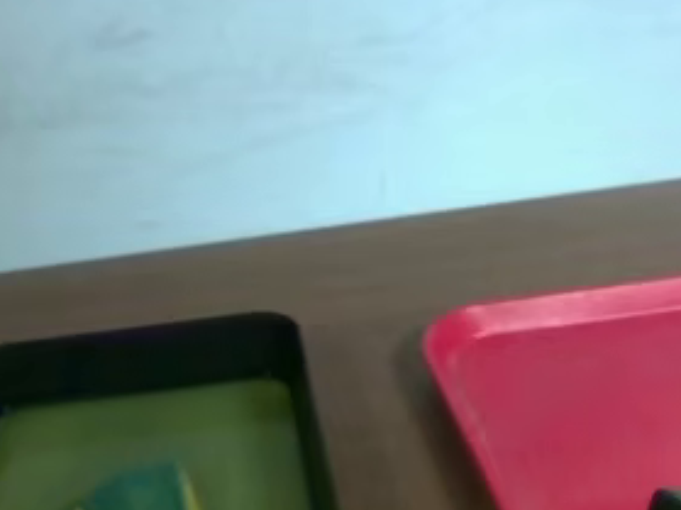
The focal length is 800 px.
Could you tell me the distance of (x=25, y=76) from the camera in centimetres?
55.2

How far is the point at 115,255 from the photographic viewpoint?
62.6 centimetres

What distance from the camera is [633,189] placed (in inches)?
26.65

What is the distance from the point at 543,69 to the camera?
625mm

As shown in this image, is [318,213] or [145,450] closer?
[145,450]

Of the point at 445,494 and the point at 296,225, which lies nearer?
the point at 445,494

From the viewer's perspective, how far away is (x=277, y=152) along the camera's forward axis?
614 mm

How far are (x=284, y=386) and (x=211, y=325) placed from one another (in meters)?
0.054

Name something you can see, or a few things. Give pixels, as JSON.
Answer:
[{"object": "dark green tray", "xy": [301, 403]}]

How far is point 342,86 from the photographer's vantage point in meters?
0.601

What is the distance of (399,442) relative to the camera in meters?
0.406

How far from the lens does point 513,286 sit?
0.546 m

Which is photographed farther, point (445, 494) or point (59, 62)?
point (59, 62)

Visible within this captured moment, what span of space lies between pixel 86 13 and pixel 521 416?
1.281ft

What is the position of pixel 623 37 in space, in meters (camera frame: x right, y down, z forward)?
(0.212, -0.165, 0.627)

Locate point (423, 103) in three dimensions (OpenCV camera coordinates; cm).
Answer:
(6.2, -11.6, 61.9)

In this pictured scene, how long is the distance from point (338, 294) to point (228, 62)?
18.8 centimetres

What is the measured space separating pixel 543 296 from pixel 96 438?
287 mm
